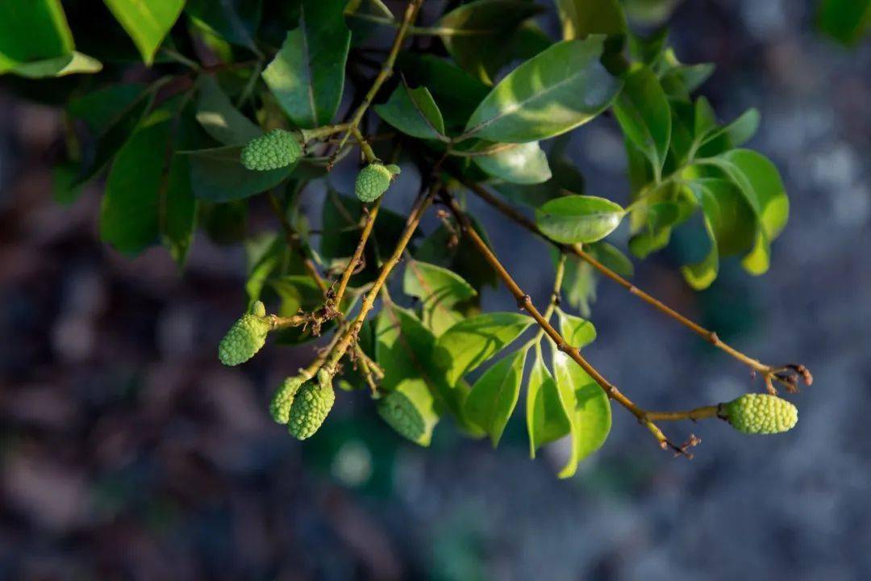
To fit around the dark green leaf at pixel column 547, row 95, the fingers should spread three centimetres.
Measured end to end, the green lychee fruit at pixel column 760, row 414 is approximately three centimetres.
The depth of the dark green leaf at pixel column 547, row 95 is forty-eight centimetres.
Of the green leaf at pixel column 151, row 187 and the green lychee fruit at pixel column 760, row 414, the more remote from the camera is the green leaf.
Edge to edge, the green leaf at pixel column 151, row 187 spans four centimetres.
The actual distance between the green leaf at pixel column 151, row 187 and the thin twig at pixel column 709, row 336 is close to twenty-four centimetres.
